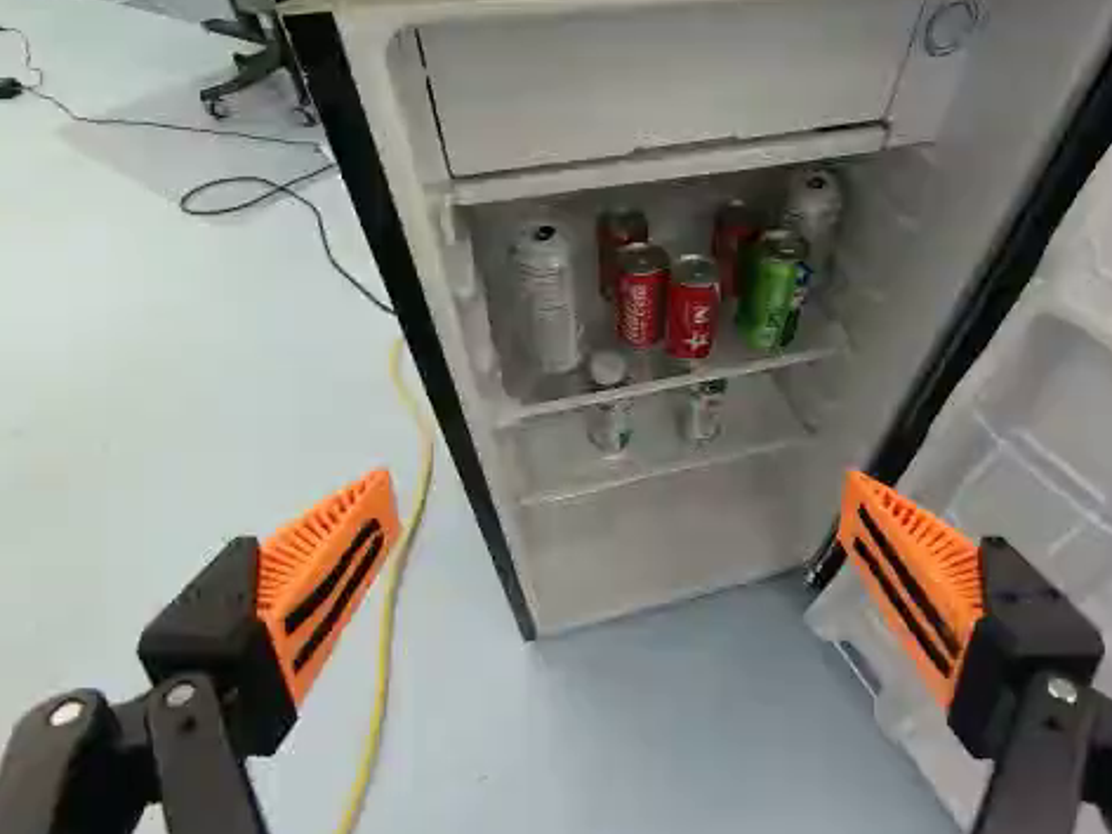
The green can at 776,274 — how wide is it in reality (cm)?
My estimate is 6.0 cm.
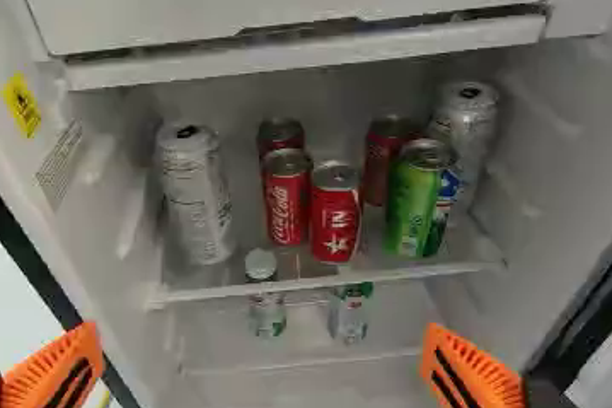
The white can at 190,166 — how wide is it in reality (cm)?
My estimate is 6.2 cm.
